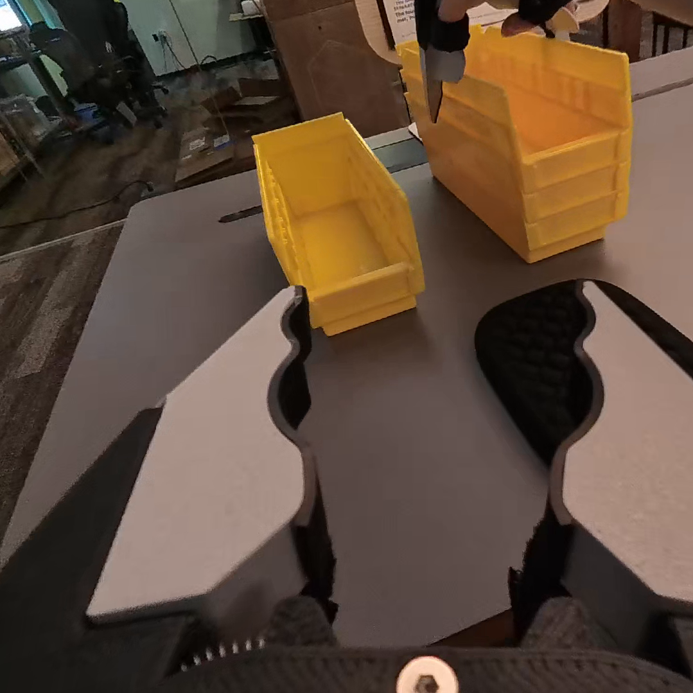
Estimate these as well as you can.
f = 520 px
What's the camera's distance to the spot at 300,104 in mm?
2871 mm
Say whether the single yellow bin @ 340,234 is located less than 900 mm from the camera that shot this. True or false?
true
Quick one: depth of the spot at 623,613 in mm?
61 mm
